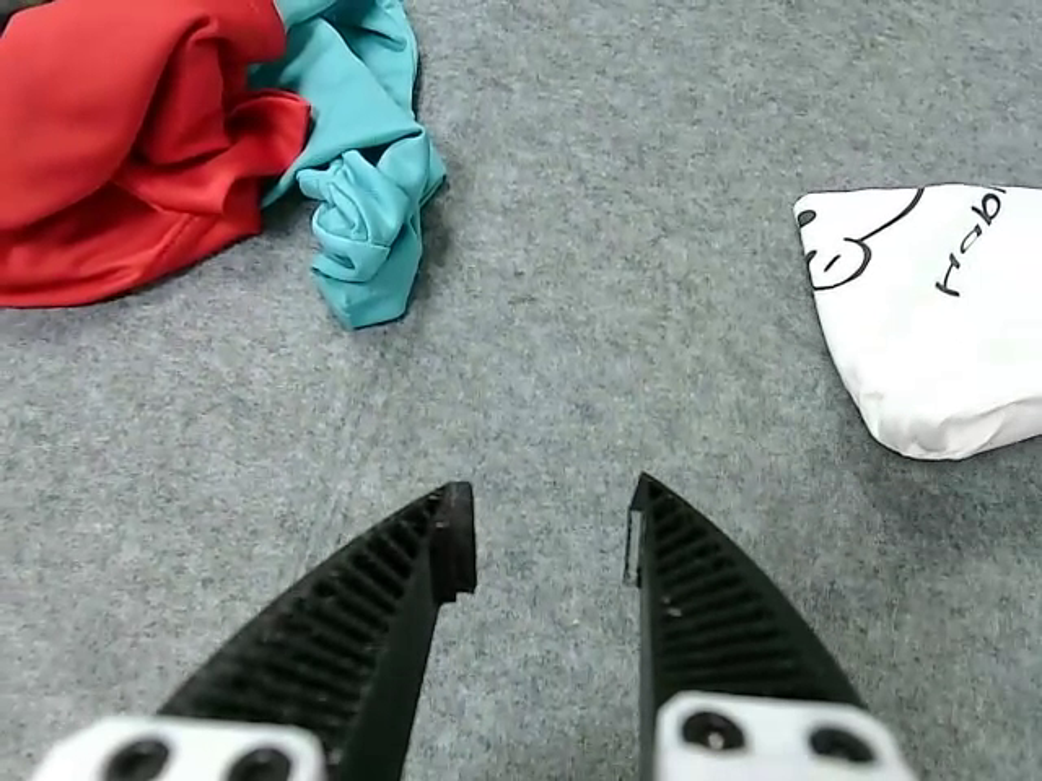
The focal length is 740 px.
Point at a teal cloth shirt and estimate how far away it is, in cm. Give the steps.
Position in the image: (370, 166)
Edge pixels: (291, 167), (435, 150)
Apparent span = sqrt((435 - 291)**2 + (167 - 150)**2) = 145 px
Physical span ~ 6.3 cm
Depth = focal length * physical span / apparent span = 740 * 6.3 / 145 = 32.2 cm
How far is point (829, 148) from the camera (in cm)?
36.8
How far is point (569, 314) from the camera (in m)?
0.327
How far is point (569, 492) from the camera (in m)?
0.295
